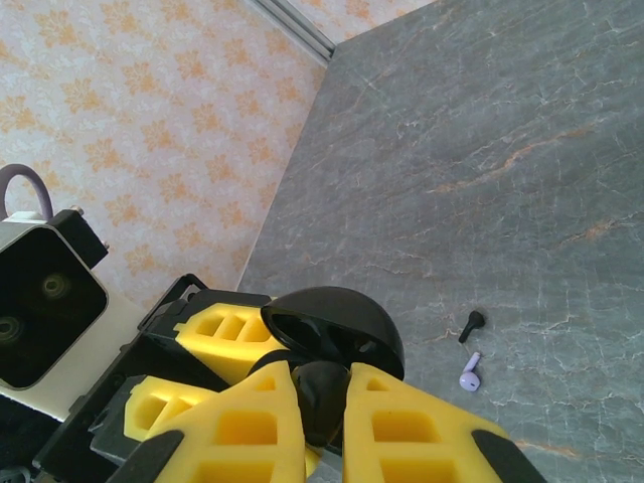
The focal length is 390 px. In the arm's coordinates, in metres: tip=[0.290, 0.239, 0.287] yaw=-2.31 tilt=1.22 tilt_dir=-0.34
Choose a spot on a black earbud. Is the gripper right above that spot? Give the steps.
Black earbud: at (324, 394)
Where the gripper would land: (642, 458)
Gap right in the picture ≈ 0.009 m (measured parallel to the ground, though from here the point appears left of the landing spot)
Gap up in the picture ≈ -0.005 m (measured parallel to the ground, though from here the point appears above the landing spot)
Picture right, in the arm's axes = (cos(yaw), sin(yaw)) = (cos(-2.31), sin(-2.31)) = (-0.674, -0.739)
Picture up, in the arm's axes = (-sin(yaw), cos(yaw)) = (0.739, -0.674)
Move = gap right × picture right + gap up × picture up = 0.009 × (-0.674, -0.739) + (-0.005) × (0.739, -0.674) = (-0.010, -0.003) m
Goal = tip + move = (0.290, 0.239) + (-0.010, -0.003) = (0.280, 0.236) m
Length of the move = √((-0.010)² + (-0.003)²) = 0.010 m
Lined up (within 0.02 m)? 0.010 < 0.02, so yes
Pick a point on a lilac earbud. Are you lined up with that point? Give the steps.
Lilac earbud: at (470, 372)
Where the gripper would land: (642, 458)
Gap right in the picture ≈ -0.097 m
Gap up in the picture ≈ 0.070 m
Picture right, in the arm's axes = (cos(yaw), sin(yaw)) = (cos(-2.31), sin(-2.31)) = (-0.674, -0.739)
Picture up, in the arm's axes = (-sin(yaw), cos(yaw)) = (0.739, -0.674)
Move = gap right × picture right + gap up × picture up = -0.097 × (-0.674, -0.739) + 0.070 × (0.739, -0.674) = (0.117, 0.025) m
Goal = tip + move = (0.290, 0.239) + (0.117, 0.025) = (0.407, 0.264) m
Length of the move = √(0.117² + 0.025²) = 0.120 m
Lined up (within 0.02 m)? 0.120 ≥ 0.02, so no
